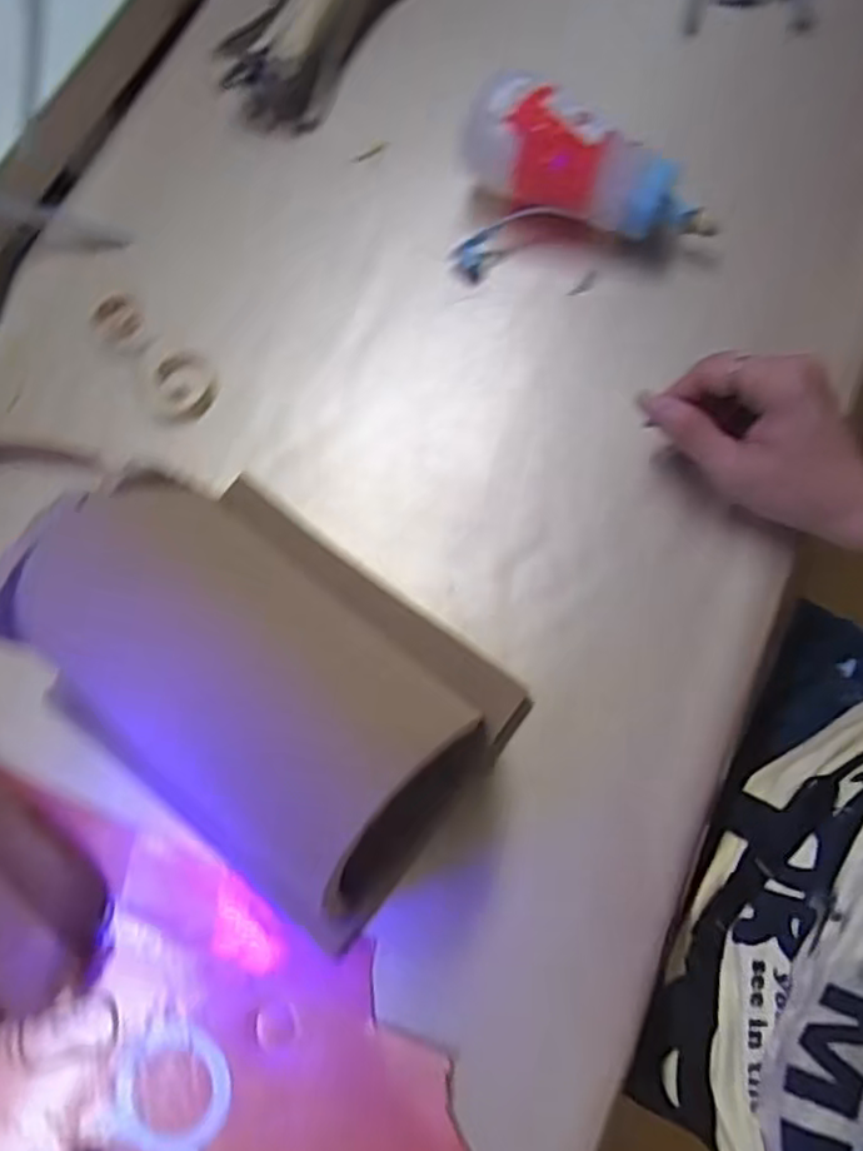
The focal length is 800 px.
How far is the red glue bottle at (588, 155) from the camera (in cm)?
48.0
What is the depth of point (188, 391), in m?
0.492
